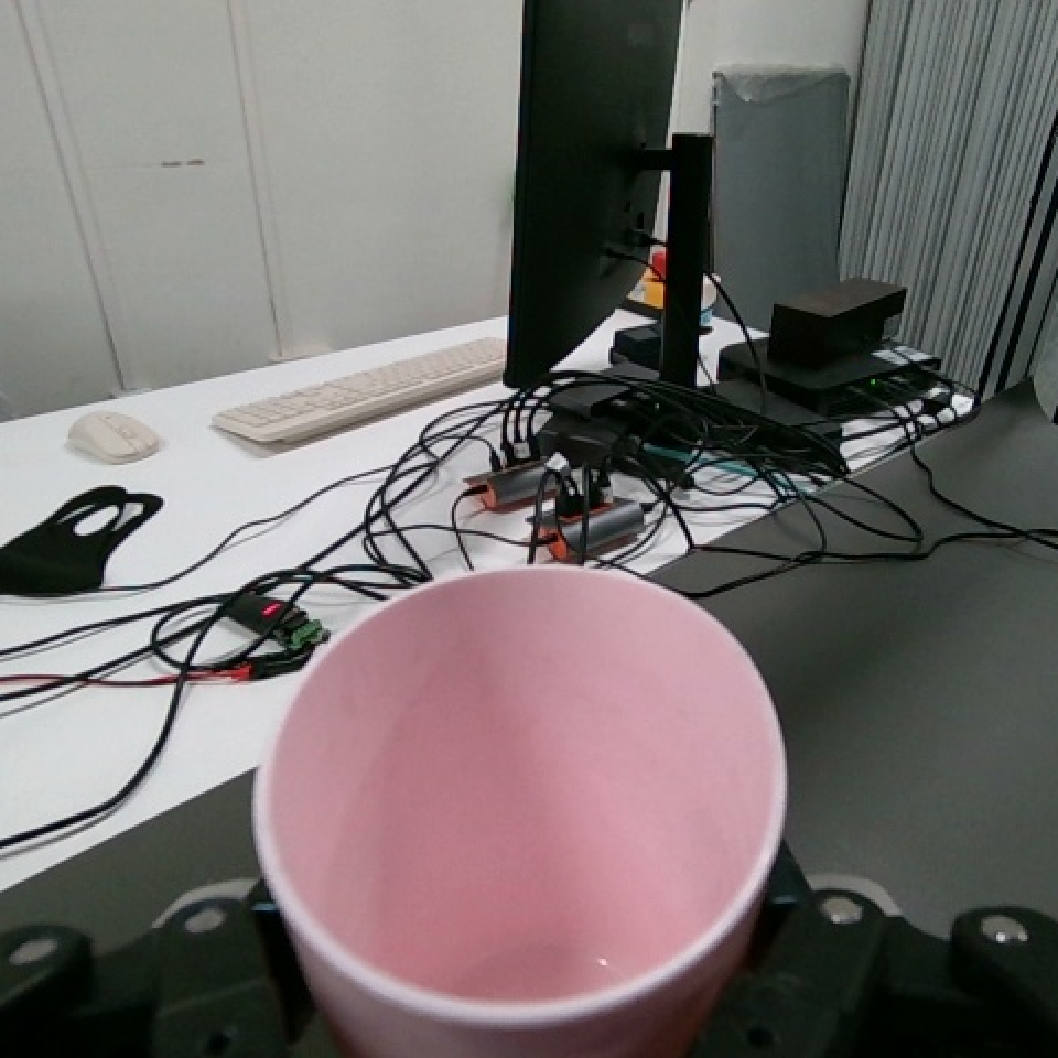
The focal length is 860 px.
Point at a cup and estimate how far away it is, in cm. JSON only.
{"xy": [523, 807], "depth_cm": 15.7}
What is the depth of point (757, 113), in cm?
202.9
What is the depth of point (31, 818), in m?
0.505
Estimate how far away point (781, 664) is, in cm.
64.9
